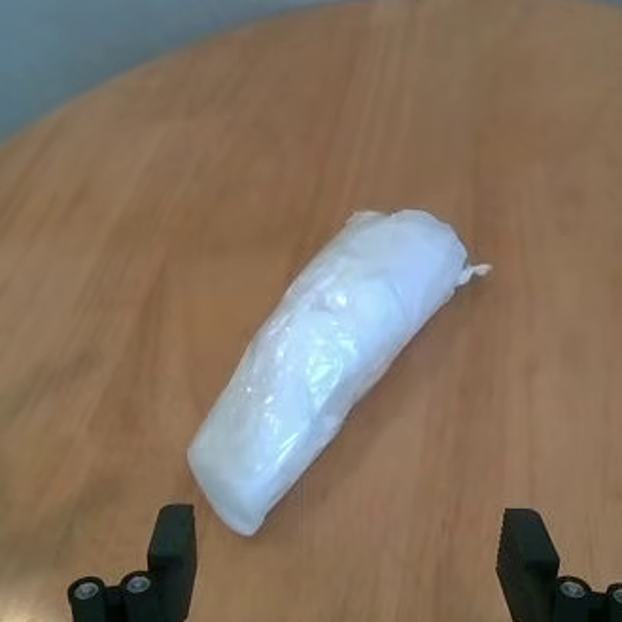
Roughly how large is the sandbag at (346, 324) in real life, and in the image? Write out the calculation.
Actual span ≈ 13.4 cm
Edges: (203, 487), (440, 219)
Span in the image = √((440 − 203)² + (487 − 219)²) = 358 px
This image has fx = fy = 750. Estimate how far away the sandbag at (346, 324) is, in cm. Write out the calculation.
Depth = focal length × actual span / span in the image = 750 × 13.4 / 358 = 28.1 cm
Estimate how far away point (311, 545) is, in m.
0.254
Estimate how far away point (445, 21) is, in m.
0.451
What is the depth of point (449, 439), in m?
0.262
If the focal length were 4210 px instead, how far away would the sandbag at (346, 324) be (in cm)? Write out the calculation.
Depth = focal length × actual span / span in the image = 4210 × 13.4 / 358 = 157.6 cm
